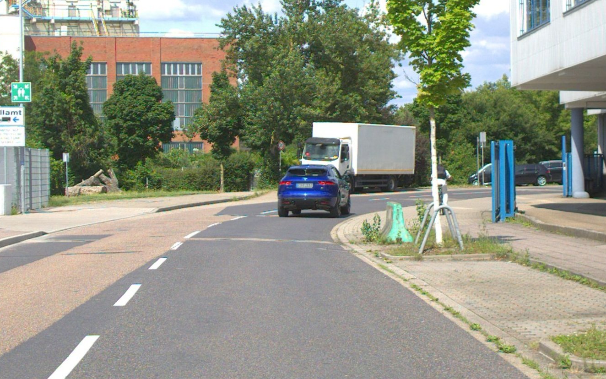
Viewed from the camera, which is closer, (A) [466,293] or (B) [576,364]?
(B) [576,364]

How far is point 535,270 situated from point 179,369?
12.6 m

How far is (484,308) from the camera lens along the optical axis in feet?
55.3

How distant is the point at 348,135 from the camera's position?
3075 inches

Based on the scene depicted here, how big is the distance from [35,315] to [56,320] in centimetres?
59

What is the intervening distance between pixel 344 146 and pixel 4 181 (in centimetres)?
2696

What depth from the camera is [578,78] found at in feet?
155

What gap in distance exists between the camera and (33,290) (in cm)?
1869

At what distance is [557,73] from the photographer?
49.8 m

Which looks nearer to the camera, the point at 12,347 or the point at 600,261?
the point at 12,347

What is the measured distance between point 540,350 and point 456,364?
1.30m

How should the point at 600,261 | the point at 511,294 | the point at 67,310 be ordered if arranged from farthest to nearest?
the point at 600,261 > the point at 511,294 > the point at 67,310

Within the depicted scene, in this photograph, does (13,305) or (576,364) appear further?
(13,305)

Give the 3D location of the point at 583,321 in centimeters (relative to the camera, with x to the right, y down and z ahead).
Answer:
(272, 127, 1532)

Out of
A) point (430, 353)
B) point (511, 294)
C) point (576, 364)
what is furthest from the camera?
point (511, 294)

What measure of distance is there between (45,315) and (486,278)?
25.0 feet

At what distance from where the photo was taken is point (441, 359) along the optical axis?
39.8ft

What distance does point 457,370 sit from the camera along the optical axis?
11545mm

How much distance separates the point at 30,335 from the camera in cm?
1374

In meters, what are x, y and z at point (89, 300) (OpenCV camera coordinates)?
(-2.34, 1.21, 17.17)

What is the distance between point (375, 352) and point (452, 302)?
508 cm

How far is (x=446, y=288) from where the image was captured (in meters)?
19.9

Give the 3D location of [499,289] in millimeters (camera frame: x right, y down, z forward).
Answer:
(2430, 1231, 19519)
